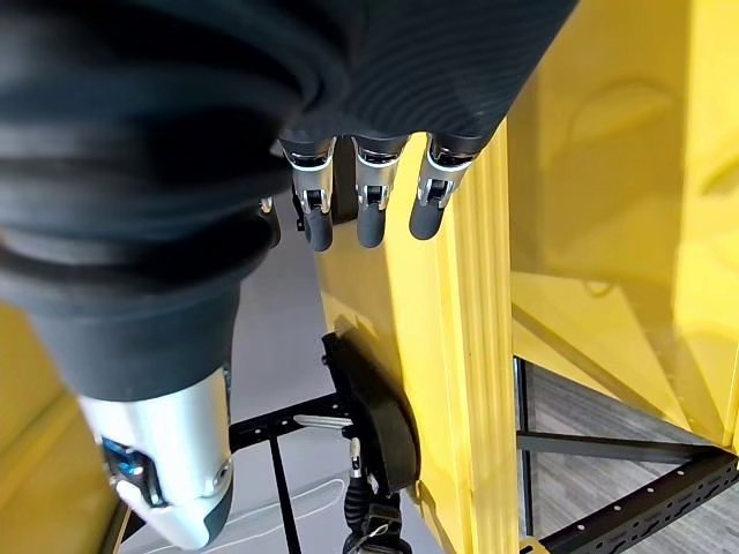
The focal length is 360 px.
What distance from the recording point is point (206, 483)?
0.259ft

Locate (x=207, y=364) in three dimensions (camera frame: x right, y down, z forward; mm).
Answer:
(-26, 13, 66)

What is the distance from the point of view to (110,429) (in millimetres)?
68

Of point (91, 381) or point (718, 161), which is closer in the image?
point (91, 381)

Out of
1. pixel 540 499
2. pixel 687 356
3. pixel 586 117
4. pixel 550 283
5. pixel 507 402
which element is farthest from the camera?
pixel 540 499

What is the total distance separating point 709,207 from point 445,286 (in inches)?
13.41

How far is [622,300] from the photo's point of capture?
0.491 m

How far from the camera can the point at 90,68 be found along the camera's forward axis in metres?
0.038

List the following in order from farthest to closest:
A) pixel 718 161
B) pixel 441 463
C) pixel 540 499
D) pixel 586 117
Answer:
pixel 540 499, pixel 586 117, pixel 718 161, pixel 441 463

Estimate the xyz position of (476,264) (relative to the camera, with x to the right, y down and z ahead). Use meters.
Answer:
(0.080, -0.019, 0.236)

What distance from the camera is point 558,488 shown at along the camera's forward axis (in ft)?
3.219

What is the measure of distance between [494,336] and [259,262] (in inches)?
8.86

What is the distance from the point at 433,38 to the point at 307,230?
0.127 meters

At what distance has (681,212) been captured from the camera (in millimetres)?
400

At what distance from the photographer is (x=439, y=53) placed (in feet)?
0.209

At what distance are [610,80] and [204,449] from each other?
1.903 ft

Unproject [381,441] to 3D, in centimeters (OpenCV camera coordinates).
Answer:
(3.0, 14.8, 36.9)

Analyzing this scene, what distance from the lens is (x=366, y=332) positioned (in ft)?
1.475

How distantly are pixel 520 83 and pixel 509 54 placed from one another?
0.014 meters

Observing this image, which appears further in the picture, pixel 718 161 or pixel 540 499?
pixel 540 499

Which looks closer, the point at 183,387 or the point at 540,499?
the point at 183,387

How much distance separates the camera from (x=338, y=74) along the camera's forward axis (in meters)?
0.060

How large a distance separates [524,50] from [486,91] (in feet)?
0.035
